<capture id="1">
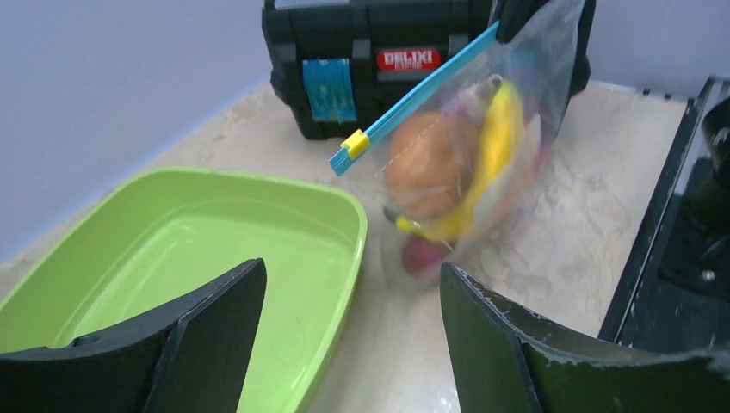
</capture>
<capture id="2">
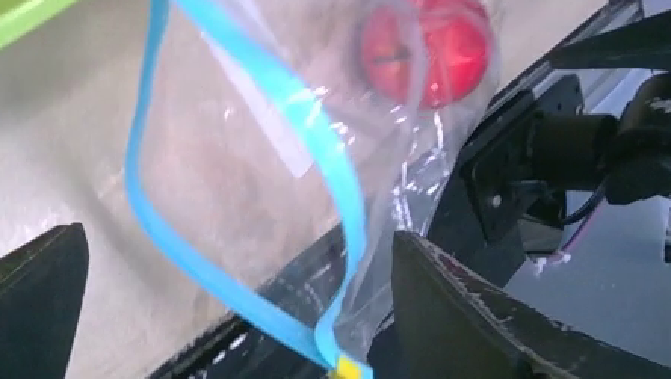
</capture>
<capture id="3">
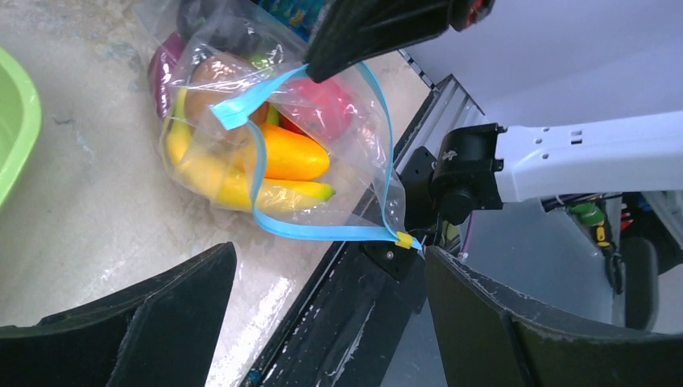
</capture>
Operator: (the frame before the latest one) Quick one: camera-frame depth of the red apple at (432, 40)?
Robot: 367 mm
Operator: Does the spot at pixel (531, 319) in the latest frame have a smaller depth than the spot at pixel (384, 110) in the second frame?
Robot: Yes
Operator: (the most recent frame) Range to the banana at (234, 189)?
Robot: 277 mm
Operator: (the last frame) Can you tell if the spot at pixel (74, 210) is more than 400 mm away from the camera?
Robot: No
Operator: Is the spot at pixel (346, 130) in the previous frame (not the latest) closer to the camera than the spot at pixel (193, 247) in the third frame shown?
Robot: No
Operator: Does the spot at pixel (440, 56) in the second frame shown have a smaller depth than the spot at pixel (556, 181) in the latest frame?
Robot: No
